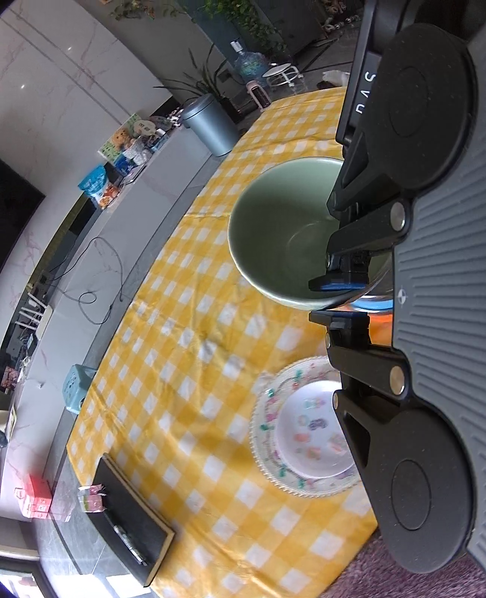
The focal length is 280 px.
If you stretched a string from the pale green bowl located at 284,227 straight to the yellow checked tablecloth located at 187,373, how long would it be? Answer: 0.284 metres
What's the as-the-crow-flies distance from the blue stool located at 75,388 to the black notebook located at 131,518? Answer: 0.996 metres
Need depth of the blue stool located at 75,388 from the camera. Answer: 1.051 metres
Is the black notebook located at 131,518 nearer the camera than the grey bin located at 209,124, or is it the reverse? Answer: The black notebook
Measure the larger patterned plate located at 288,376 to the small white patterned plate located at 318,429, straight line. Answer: 0.068 metres
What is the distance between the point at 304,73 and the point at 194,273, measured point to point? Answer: 2.412 metres
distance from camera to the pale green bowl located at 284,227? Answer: 0.179 metres
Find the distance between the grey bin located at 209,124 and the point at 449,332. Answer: 1.768 metres
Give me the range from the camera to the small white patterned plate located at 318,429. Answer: 0.242 metres
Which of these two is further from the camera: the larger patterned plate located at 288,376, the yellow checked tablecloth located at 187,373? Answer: The yellow checked tablecloth
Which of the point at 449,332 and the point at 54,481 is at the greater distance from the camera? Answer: The point at 54,481
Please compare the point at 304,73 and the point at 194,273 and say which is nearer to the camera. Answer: The point at 194,273
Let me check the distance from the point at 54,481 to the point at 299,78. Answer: 3.383 metres
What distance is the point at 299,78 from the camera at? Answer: 1.736 metres
